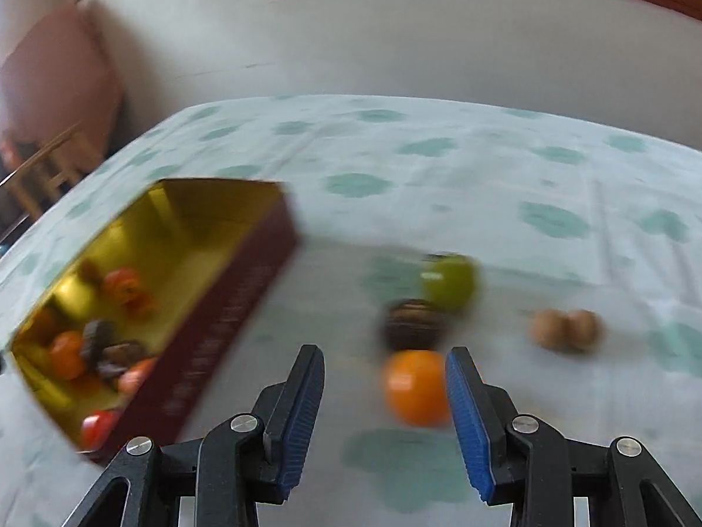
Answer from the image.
Would someone who claims the walnut at (559, 330) lies left of the image centre be mistaken?

yes

To help someone find the walnut at (559, 330), should I tell them to look left of the dark fruit at (413, 324) in the image?

no

